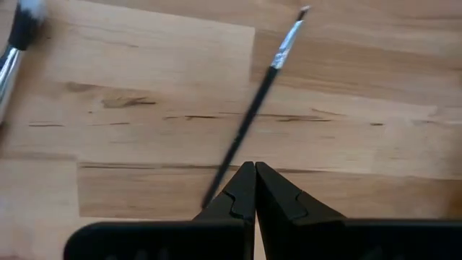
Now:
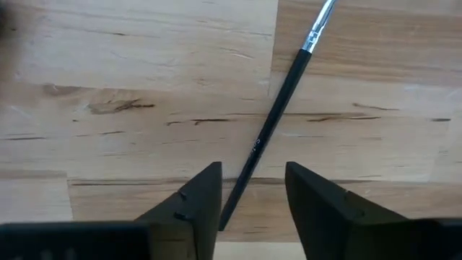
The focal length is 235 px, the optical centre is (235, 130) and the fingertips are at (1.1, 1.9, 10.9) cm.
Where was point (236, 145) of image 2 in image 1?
[219, 137]
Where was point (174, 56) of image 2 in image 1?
[174, 65]
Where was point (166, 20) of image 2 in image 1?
[169, 38]
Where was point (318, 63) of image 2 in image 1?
[285, 77]
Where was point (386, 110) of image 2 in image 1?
[337, 115]
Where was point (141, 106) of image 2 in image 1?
[145, 103]
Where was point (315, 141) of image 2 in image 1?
[283, 137]
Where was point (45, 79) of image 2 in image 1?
[69, 78]
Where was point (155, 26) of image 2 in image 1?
[160, 42]
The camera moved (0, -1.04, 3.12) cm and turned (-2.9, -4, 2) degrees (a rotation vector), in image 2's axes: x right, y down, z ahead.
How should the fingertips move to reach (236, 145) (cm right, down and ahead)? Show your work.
Same point in image 1: (219, 137)
Lens distortion: small
With the camera's turn undone = (219, 137) rotated by (2.9, 4, -2) degrees = (235, 125)
Disparity in y = 125 - 145 = -20 px
Pixels from centre = 125 - 130 = -5 px
Depth = (focal length · move down - pixels from centre · move ahead) / disparity = (235 · (-1.04) - (-5) · 3.12) / (-20) = (-244.4 - (-15.6)) / (-20) = -228.8 / (-20) = 11.4 cm
Right of the camera = (x - centre x) · depth / focal length = (236 - 235) · 11.4 / 235 = 0.0 cm
Down from the camera = (y - centre y) · depth / focal length = (145 - 130) · 11.4 / 235 = 0.7 cm
From the fingertips = (right, down, depth) - fingertips = (0.0, 0.7, 11.4) - (1.1, 1.9, 10.9) = (-1.1, -1.2, 0.5) cm
Would the fingertips close on that exact spot? maybe
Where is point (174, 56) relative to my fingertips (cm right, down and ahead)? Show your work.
Same point in image 1: (174, 65)
Lens distortion: small
With the camera's turn undone = (174, 65) rotated by (2.9, 4, -2) degrees = (188, 55)
Disparity in x = 188 - 174 = 14 px
Pixels from centre = 188 - 235 = -47 px
Depth = (focal length · move right - pixels from centre · move ahead) / disparity = (235 · 0 - (-47) · 3.12) / 14 = (0 - (-146.64)) / 14 = 146.64 / 14 = 10.5 cm
Right of the camera = (x - centre x) · depth / focal length = (174 - 235) · 10.5 / 235 = -2.7 cm
Down from the camera = (y - centre y) · depth / focal length = (56 - 130) · 10.5 / 235 = -3.3 cm
From the fingertips = (right, down, depth) - fingertips = (-2.7, -3.3, 10.5) - (1.1, 1.9, 10.9) = (-3.8, -5.2, -0.4) cm
Would the fingertips close on that exact spot? no
